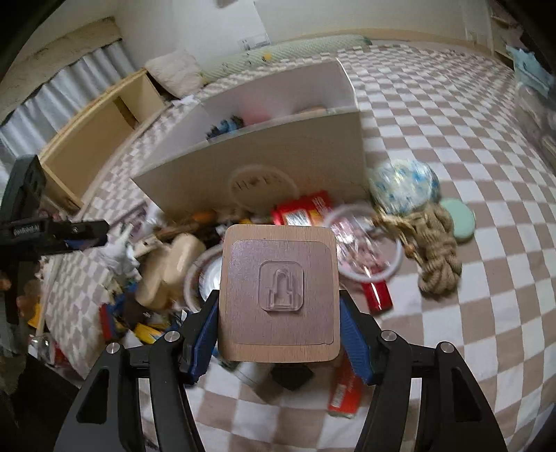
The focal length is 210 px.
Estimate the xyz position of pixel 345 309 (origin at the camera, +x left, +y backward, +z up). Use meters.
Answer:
(-0.031, -0.094, -0.033)

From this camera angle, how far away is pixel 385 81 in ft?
1.323

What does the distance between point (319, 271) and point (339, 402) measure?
0.362 ft

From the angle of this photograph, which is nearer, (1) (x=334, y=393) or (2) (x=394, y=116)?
(1) (x=334, y=393)

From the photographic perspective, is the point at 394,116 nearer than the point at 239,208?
No

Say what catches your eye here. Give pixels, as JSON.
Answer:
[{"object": "knotted jute rope", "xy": [438, 250]}]

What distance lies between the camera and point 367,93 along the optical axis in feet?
1.262

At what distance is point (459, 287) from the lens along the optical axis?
143mm

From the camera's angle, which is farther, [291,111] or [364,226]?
[291,111]

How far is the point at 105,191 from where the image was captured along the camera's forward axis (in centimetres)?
54.6

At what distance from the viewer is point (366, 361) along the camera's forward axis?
6.4 centimetres

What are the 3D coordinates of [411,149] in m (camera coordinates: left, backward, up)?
(-0.195, -0.255, 0.133)

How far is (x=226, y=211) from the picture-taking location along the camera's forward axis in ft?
0.901

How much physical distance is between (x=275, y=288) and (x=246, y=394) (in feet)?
0.423

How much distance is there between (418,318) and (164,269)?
26.4cm

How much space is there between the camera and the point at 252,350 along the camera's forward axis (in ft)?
0.300

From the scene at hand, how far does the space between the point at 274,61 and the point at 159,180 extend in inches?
38.61

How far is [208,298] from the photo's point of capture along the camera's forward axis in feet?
0.337
